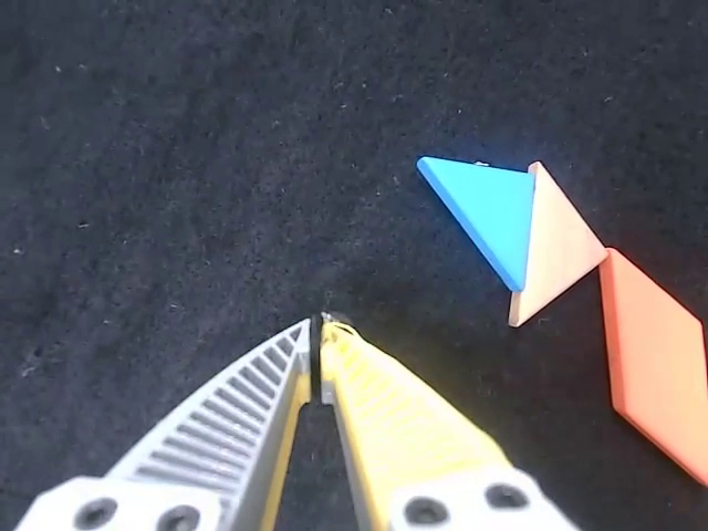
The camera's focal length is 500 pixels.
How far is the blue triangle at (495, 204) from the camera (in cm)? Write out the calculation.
Real span ≈ 2.5 cm
Edges: (465, 228), (532, 177)
Apparent span = √((532 - 465)² + (228 - 177)²) = 84 px
Depth = focal length × real span / apparent span = 500 × 2.5 / 84 = 14.9 cm
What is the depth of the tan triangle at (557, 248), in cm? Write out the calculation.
Real span ≈ 2.4 cm
Edges: (529, 245), (606, 255)
Apparent span = √((606 - 529)² + (255 - 245)²) = 78 px
Depth = focal length × real span / apparent span = 500 × 2.4 / 78 = 15.4 cm
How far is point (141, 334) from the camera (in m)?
0.147
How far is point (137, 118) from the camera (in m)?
0.149
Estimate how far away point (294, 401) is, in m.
0.110
